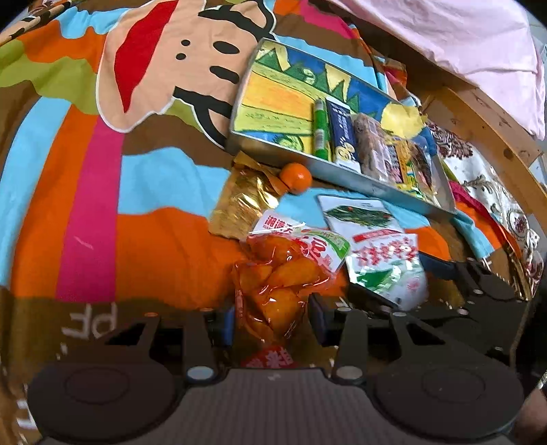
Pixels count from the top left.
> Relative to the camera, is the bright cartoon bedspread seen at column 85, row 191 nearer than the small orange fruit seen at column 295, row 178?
yes
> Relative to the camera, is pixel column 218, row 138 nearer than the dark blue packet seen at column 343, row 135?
yes
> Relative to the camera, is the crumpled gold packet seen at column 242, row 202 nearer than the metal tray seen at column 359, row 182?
yes
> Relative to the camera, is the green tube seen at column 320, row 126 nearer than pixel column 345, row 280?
no
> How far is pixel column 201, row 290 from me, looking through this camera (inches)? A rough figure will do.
The z-distance from the camera to pixel column 201, row 290 is 6 in.
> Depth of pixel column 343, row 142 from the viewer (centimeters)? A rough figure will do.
Relative to the camera, pixel column 343, row 142 sits at a depth of 31 cm.
